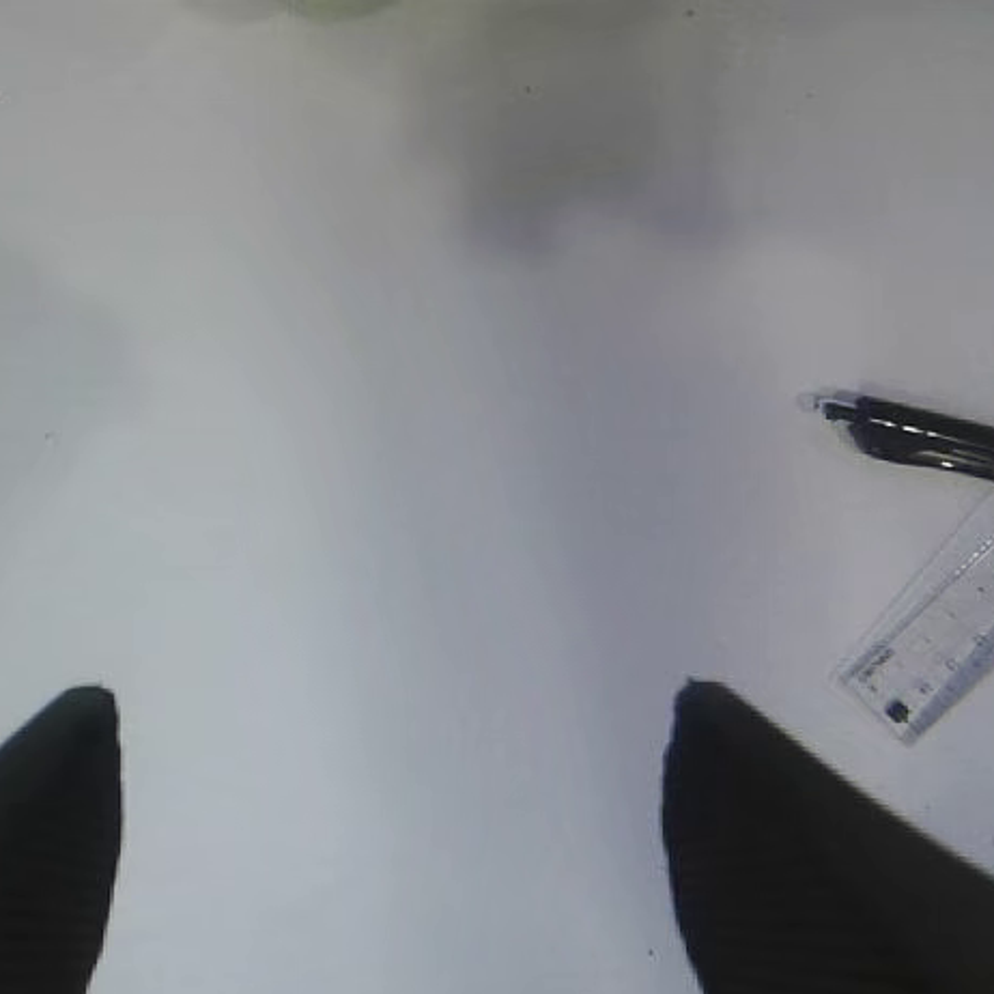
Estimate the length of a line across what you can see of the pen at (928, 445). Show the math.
Real span ≈ 1.5 cm
Edge pixels: (924, 466), (937, 411)
Span in pixels = √((937 − 924)² + (466 − 411)²) = 57 px
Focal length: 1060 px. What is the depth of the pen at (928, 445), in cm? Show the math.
Distance = focal length × real span / span in pixels = 1060 × 1.5 / 57 = 27.9 cm
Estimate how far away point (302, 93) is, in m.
0.295
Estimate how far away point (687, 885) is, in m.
0.111
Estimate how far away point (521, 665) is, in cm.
30.5
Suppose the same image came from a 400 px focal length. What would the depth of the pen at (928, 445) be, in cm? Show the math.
Distance = focal length × real span / span in pixels = 400 × 1.5 / 57 = 10.5 cm
